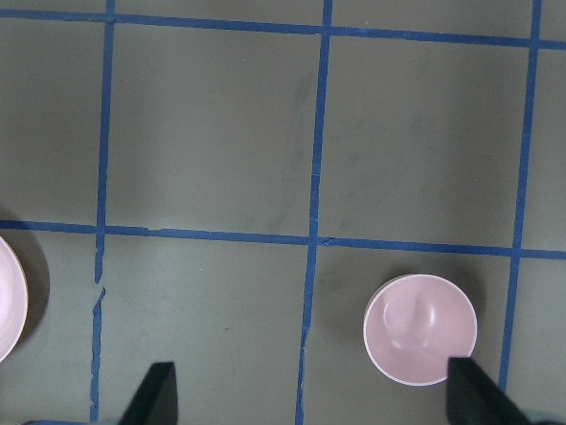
(1) Judge whether pixel (x=359, y=418) lies more than 30 centimetres away from the camera.
Solution: Yes.
(2) Judge whether pixel (x=308, y=34) lies more than 90 centimetres away from the camera.
Solution: No.
(3) Judge whether pixel (x=235, y=160) lies more than 90 centimetres away from the camera.
Solution: No.
(4) Judge whether pixel (x=429, y=124) lies more than 40 centimetres away from the camera.
Solution: Yes.
(5) Judge whether pixel (x=370, y=318) lies more than 38 centimetres away from the camera.
Solution: Yes.
(6) Judge whether pixel (x=518, y=206) lies more than 100 centimetres away from the camera.
Solution: No.
(7) how far is it pixel (x=235, y=160) to pixel (x=370, y=318)
Roughly is fine. Tell me briefly.
Solution: Roughly 24 centimetres.
